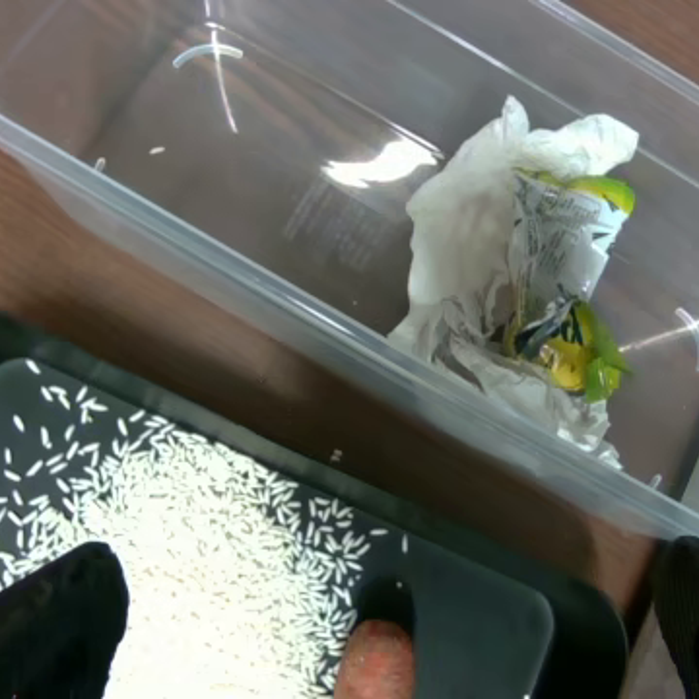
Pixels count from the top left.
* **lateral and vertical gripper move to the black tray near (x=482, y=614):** right by 0.04 metres / down by 0.14 metres
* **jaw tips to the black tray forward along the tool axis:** 0.11 metres
